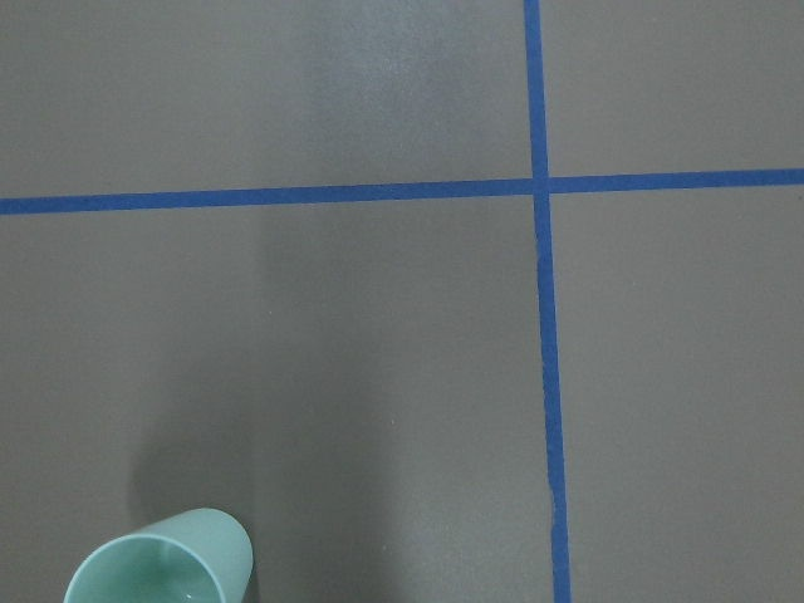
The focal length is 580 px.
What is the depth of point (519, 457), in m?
0.352
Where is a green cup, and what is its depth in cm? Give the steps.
Position in the image: (162, 563)
Edge pixels: (88, 555), (253, 555)
Size in the image = 253 - 88 = 165 px
Real size: about 9.0 cm
Depth = focal length * real size / size in the image = 580 * 9.0 / 165 = 31.6 cm
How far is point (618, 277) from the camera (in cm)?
36.0
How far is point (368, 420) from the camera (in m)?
0.354
